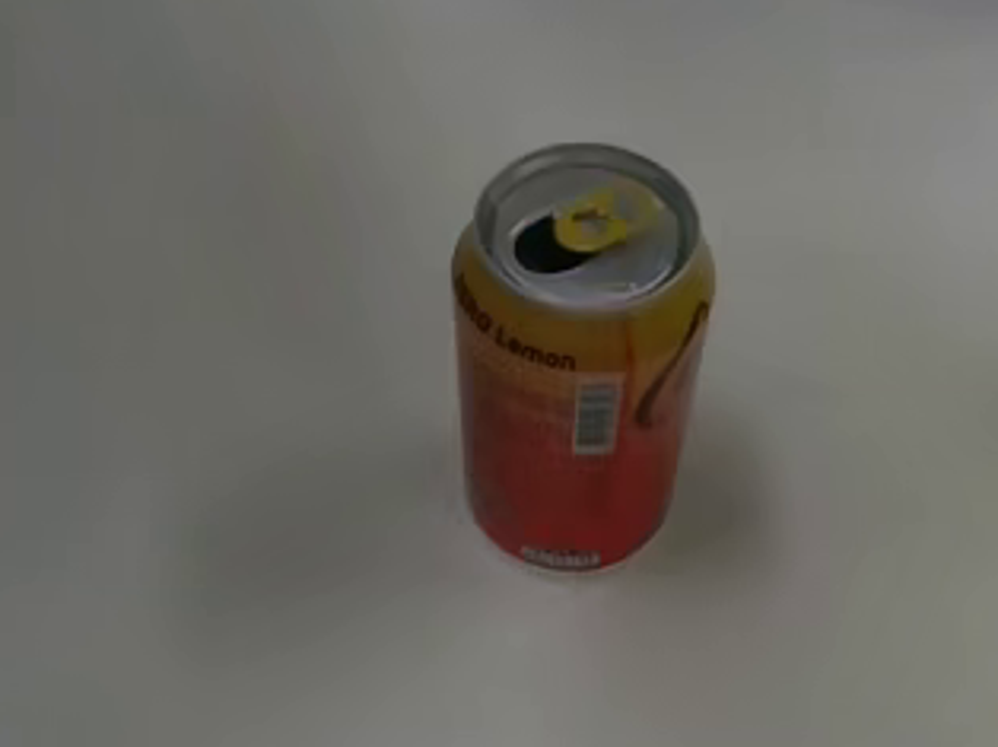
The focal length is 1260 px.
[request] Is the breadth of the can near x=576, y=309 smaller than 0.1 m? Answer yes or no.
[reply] yes
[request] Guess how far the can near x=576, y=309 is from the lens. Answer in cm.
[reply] 28.7
